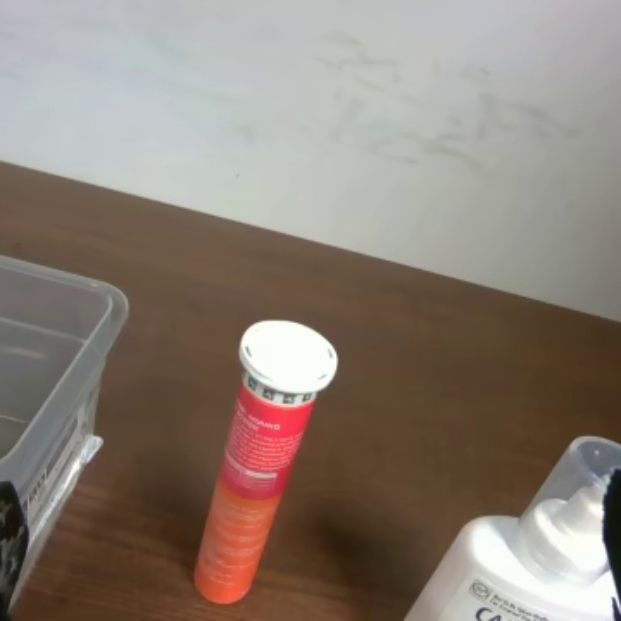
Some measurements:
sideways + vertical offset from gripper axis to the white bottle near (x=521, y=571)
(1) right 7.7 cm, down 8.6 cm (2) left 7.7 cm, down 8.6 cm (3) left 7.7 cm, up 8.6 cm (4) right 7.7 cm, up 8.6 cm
1
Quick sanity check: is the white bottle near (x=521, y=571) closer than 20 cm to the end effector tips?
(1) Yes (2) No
1
